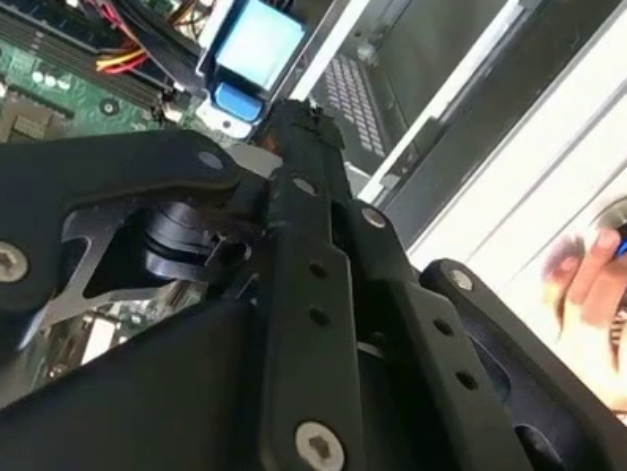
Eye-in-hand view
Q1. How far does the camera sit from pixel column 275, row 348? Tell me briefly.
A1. Around 0.074 metres.

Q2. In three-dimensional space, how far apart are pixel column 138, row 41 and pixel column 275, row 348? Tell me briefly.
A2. Best guess: 0.237 metres.

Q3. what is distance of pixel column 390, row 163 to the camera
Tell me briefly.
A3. Close to 0.228 metres.

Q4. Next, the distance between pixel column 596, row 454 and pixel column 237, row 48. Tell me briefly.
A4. It comes to 0.164 metres.

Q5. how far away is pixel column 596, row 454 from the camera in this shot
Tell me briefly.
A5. Approximately 0.095 metres.

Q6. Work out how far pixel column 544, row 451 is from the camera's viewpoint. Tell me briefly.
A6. It's roughly 0.104 metres from the lens.

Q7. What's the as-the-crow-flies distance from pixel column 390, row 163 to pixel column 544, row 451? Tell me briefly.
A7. About 0.138 metres.

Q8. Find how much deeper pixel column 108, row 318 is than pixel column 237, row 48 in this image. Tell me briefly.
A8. Estimated 0.263 metres.

